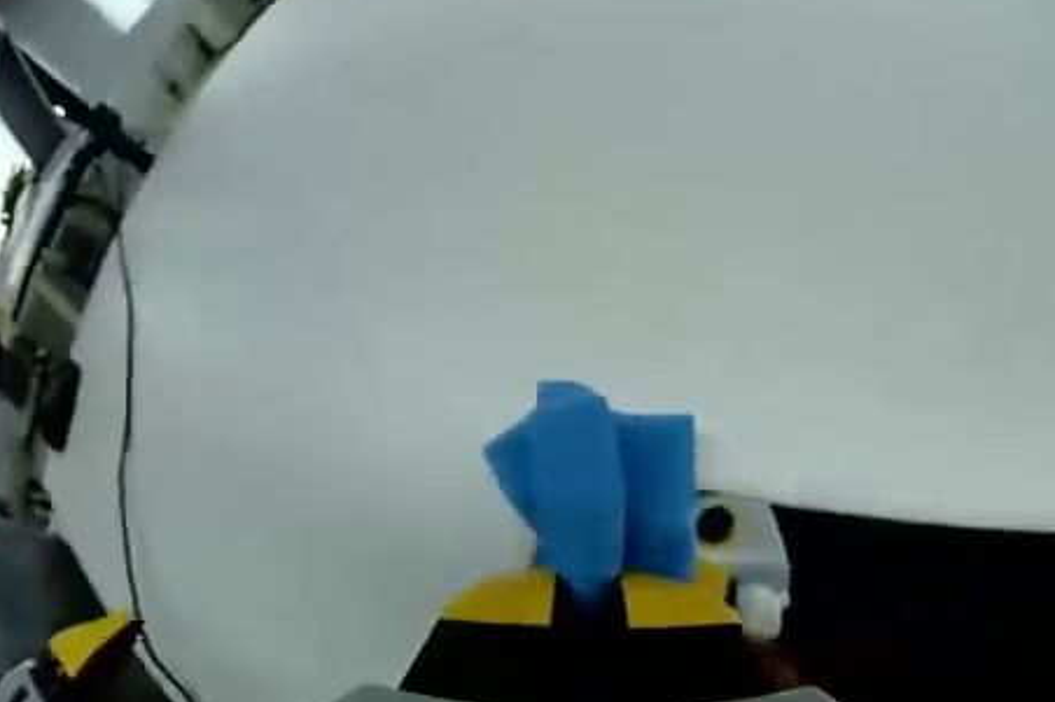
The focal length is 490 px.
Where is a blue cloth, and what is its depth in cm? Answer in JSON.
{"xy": [601, 481], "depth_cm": 10.4}
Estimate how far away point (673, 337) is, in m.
0.163
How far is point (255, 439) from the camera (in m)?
0.206
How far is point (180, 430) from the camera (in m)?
0.230
